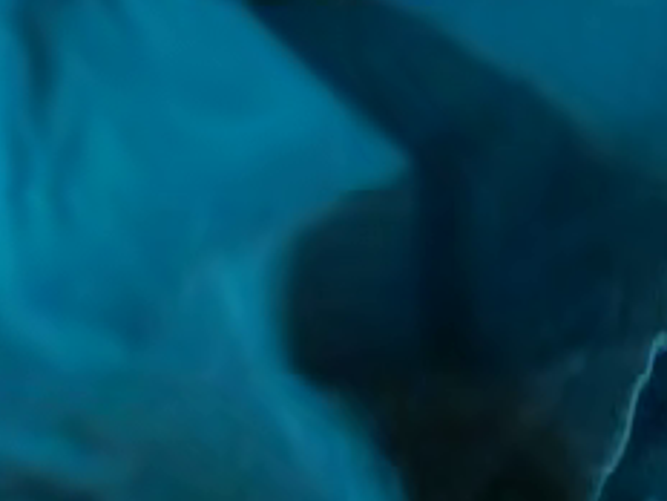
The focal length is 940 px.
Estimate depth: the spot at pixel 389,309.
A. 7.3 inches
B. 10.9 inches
B
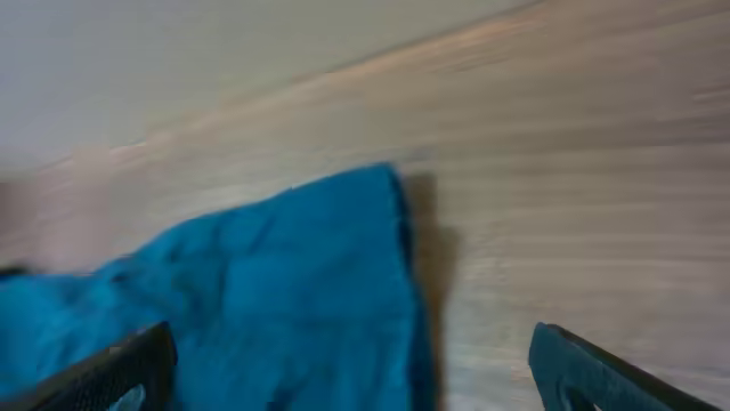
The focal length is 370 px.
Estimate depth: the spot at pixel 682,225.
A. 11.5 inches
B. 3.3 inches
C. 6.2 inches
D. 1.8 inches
C
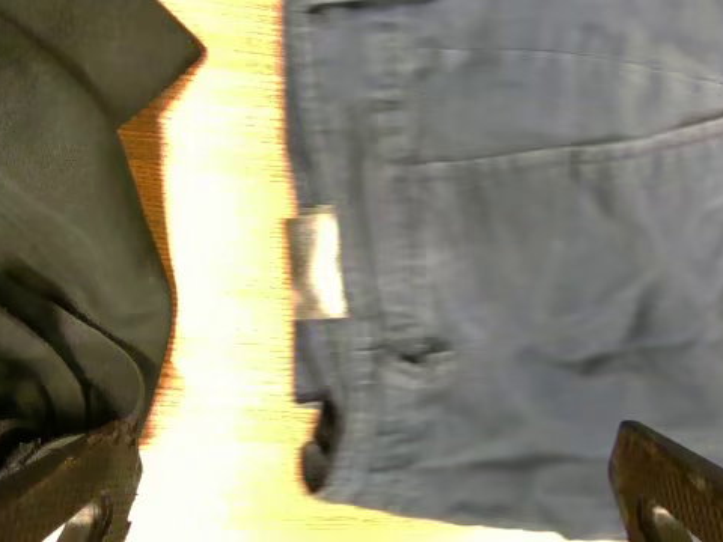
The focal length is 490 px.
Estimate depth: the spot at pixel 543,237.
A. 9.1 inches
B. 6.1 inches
A
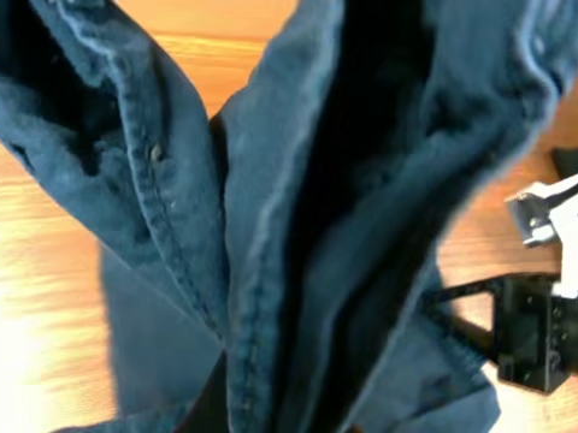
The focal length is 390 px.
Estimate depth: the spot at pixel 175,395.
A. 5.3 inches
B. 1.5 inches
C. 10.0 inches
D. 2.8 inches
C
